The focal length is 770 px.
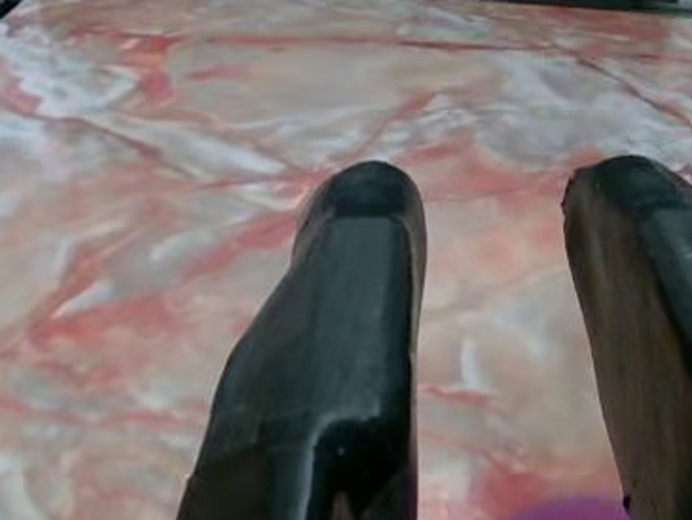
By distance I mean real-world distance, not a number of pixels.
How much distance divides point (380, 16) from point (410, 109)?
20.6 centimetres

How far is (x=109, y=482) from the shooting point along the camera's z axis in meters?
0.28

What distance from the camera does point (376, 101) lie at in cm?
54.8

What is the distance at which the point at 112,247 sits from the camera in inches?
15.36

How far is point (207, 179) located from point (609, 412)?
15.16 inches

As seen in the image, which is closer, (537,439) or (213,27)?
(537,439)

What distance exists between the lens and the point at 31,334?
0.34m

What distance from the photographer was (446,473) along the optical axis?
28.9cm

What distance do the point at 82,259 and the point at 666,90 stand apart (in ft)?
1.57

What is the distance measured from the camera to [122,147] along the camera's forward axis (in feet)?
1.55

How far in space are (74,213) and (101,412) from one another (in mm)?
145

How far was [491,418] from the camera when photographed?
31.2 centimetres

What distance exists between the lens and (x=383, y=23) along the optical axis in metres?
0.69

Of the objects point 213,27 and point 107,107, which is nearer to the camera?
point 107,107

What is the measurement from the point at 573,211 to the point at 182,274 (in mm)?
299

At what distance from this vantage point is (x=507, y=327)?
357 mm

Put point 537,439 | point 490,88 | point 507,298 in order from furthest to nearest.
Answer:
point 490,88, point 507,298, point 537,439

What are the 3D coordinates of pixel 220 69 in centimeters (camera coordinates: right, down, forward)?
(-9.5, -14.6, 57.6)

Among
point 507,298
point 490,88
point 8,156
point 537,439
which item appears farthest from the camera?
point 490,88

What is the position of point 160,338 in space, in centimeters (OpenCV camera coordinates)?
(-8.0, 3.4, 34.0)

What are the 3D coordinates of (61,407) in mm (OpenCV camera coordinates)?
(-110, 56, 306)

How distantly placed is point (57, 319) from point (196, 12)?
0.41 metres

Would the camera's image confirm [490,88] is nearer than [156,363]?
No
